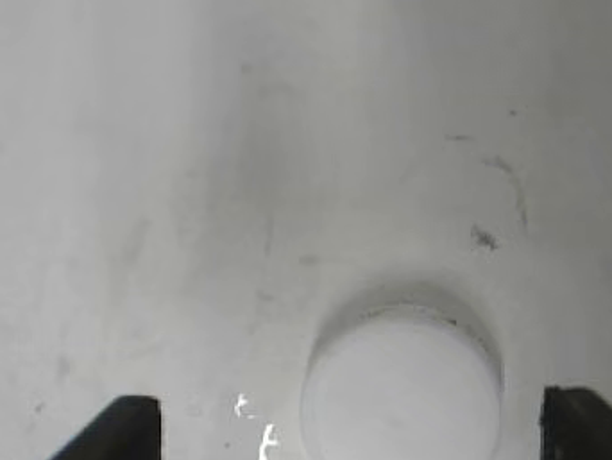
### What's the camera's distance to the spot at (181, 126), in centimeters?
The depth of the spot at (181, 126) is 17.2 cm.

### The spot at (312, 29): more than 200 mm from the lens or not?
No

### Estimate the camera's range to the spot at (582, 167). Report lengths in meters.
Seen from the camera, the spot at (582, 167) lies at a depth of 0.162 m.

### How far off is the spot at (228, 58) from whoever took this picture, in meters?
Relative to the camera, the spot at (228, 58) sits at a depth of 0.168 m.

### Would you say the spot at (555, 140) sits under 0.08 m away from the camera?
No

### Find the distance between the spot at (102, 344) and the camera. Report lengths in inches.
The distance from the camera to the spot at (102, 344) is 7.2 in.

